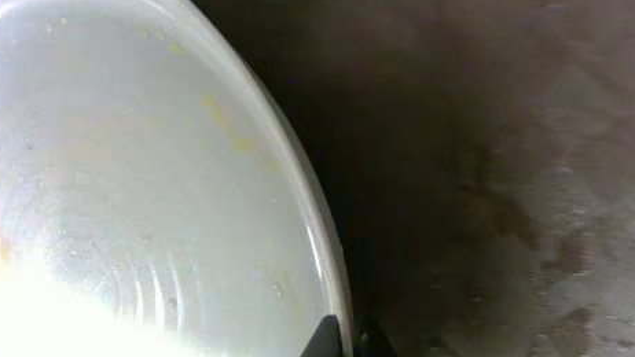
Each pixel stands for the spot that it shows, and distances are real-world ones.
Measure the point at 572,129 to the point at 175,95, straight line. No need to be exact. Write numbers in words. Answer: Nine centimetres
Measure the point at 29,258 to the point at 85,219, straight line. No need to be exact. Write numbers in words. Answer: Three centimetres
Measure the point at 10,214 to the point at 461,190, straight line. No need to be exact. Write numbers in words. Answer: Fourteen centimetres
The point at 10,214 or the point at 509,306: which one is farther away from the camera? Answer: The point at 10,214
camera to the point at 572,129 distance pls
No need to be exact. Write numbers in words. Answer: Eight centimetres
